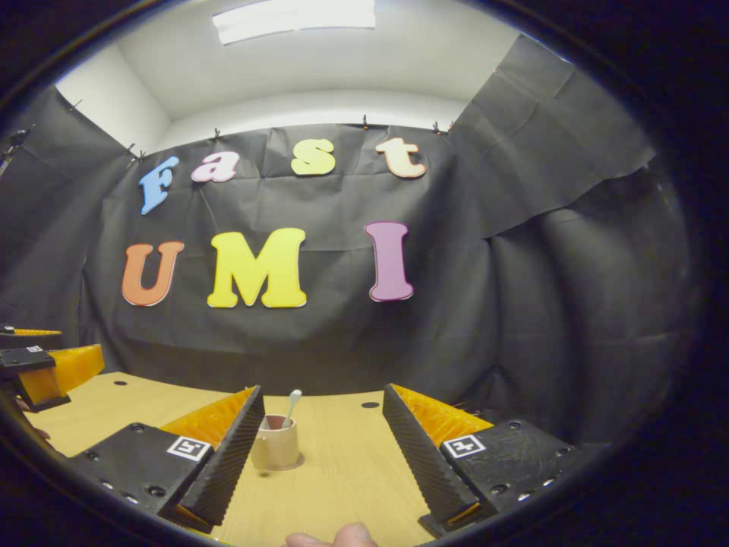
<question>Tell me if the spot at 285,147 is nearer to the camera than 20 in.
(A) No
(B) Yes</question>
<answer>A</answer>
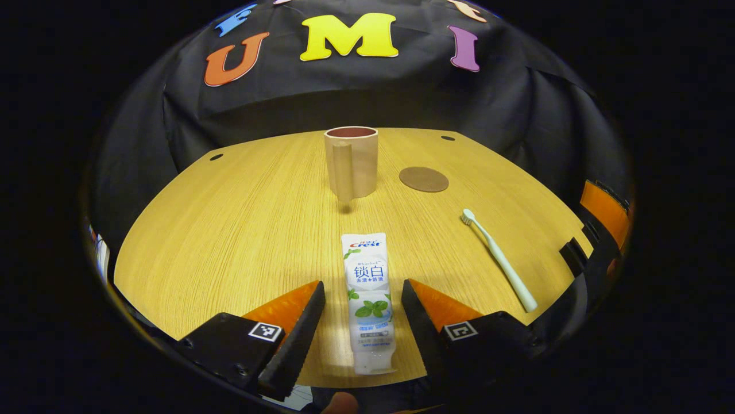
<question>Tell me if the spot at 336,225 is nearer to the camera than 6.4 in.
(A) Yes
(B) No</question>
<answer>B</answer>
